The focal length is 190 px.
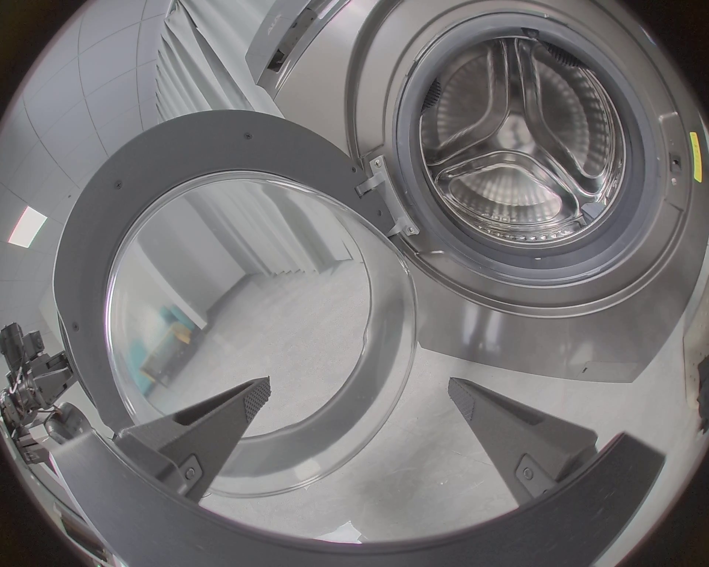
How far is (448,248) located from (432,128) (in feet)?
1.171

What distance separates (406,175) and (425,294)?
0.733ft

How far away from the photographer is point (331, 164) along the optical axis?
0.674 feet

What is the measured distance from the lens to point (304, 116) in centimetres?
23.1

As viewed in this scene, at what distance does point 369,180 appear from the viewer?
0.239m

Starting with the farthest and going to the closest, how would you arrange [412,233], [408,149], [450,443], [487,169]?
1. [487,169]
2. [450,443]
3. [412,233]
4. [408,149]

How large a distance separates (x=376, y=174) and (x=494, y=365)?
48.5 cm

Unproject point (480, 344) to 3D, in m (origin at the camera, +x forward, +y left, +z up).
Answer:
(0.363, -0.272, -0.132)

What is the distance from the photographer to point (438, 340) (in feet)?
1.490

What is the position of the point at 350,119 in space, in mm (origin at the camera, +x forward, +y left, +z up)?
(207, 6, 219)

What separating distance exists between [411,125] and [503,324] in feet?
1.114

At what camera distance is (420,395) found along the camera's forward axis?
464 millimetres

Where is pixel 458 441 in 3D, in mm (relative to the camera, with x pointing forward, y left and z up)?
(323, -231, -355)

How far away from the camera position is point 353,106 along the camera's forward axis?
7.57 inches

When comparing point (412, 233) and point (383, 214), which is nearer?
point (383, 214)

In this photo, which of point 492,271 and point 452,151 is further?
point 452,151

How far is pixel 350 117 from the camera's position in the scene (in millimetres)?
206

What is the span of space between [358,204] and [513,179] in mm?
404

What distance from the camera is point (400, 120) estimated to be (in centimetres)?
17.7

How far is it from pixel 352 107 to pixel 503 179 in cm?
38.8

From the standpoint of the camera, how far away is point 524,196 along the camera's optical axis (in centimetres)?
32.9

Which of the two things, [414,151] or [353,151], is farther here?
[353,151]

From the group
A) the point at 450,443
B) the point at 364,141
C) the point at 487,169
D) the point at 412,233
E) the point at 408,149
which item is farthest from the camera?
the point at 487,169
